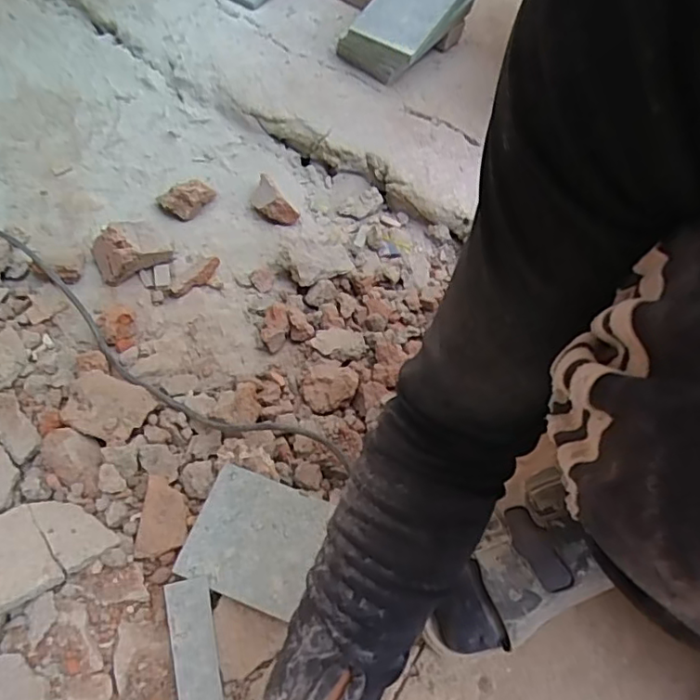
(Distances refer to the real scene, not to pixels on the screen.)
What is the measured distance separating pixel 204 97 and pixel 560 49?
732 millimetres

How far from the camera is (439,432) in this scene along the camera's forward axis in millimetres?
307

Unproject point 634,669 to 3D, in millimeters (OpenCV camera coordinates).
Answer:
(223, 252, 461)

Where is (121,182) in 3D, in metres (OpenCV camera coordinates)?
(-0.298, -0.217, 0.741)

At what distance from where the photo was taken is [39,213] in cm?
69.5

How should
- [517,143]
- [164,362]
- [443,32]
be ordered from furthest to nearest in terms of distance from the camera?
[443,32] → [164,362] → [517,143]

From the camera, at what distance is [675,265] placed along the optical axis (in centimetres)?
17.5

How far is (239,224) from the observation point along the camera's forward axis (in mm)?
734

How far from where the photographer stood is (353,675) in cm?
28.5

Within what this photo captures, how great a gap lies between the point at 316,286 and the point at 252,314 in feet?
0.265

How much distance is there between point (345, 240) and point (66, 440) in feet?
1.353

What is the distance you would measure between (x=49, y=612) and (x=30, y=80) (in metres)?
0.722

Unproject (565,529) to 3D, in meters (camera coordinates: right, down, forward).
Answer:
(0.161, 0.134, 0.437)

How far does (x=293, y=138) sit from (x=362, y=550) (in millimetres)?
637

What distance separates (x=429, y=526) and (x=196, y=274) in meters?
0.452

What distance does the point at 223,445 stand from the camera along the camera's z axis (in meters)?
0.537

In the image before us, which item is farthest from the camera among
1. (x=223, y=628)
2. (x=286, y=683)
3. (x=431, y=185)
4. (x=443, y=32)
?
(x=443, y=32)

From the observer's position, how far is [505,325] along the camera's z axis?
24.3 centimetres

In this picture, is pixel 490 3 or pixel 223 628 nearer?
pixel 223 628

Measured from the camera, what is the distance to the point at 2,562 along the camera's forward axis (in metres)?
0.440

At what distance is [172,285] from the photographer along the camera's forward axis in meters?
0.655

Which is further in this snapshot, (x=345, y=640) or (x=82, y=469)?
(x=82, y=469)

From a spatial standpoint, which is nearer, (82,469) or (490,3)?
(82,469)
